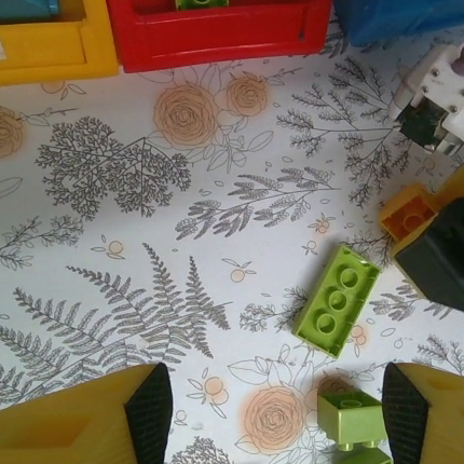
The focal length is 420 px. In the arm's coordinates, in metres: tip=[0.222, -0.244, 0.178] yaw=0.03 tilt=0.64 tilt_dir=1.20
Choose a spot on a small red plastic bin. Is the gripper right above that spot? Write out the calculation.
Small red plastic bin: at (276, 15)
Where the gripper would land: (198, 321)
Error right in the picture ≈ 0.037 m
Error up in the picture ≈ 0.173 m
Picture right, in the arm's axes = (cos(yaw), sin(yaw)) = (cos(0.03), sin(0.03)) = (1.000, 0.030)
Picture up, in the arm's axes = (-sin(yaw), cos(yaw)) = (-0.030, 1.000)
Move = error right · picture right + error up · picture up = 0.037 · (1.000, 0.030) + 0.173 · (-0.030, 1.000) = (0.032, 0.174) m
New position = tip + move = (0.222, -0.244) + (0.032, 0.174) = (0.254, -0.070) m
Length of the move = √(0.032² + 0.174²) = 0.177 m
Lined up (within 0.02 m)? 0.177 ≥ 0.02, so no
